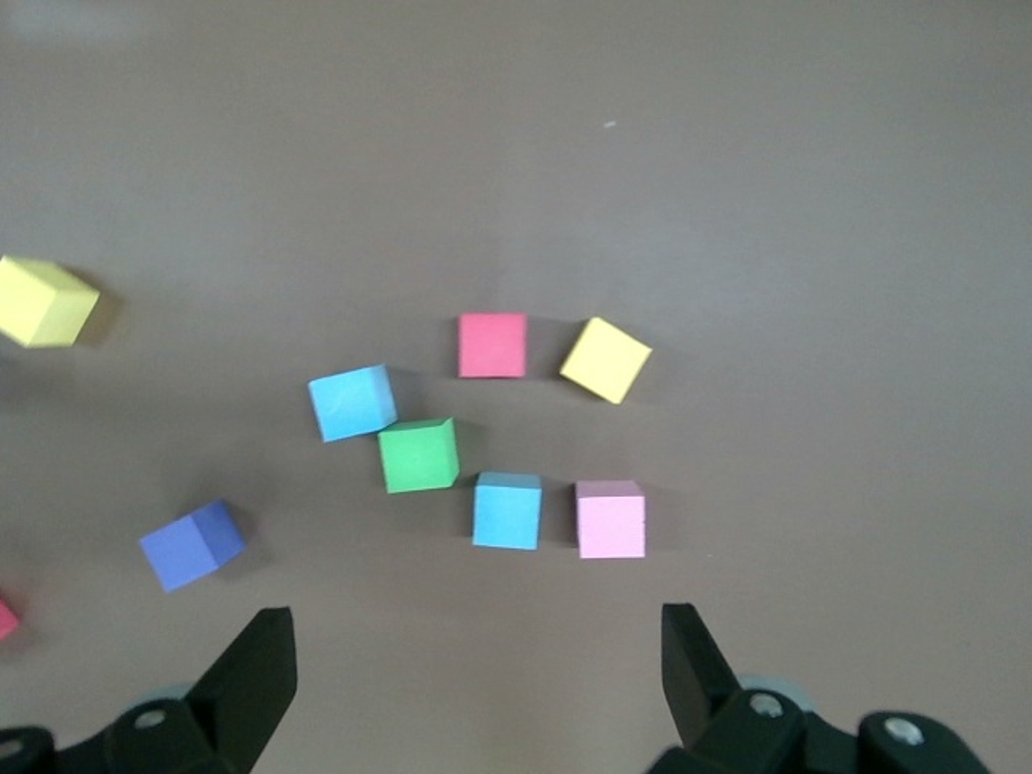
> Moving the blue block at pixel x=352, y=402 which way, left or right, would make it more off-centre in the picture?
left
> If a push sent the matte purple foam cube at pixel x=610, y=507 sliding toward the blue block at pixel x=352, y=402, which direction would it head from the camera's viewpoint, right or left?
left
> A point further along the ray from the matte purple foam cube at pixel x=610, y=507 past the green block at pixel x=416, y=450 lies on which side of the green block at pixel x=416, y=450, left or right?
left
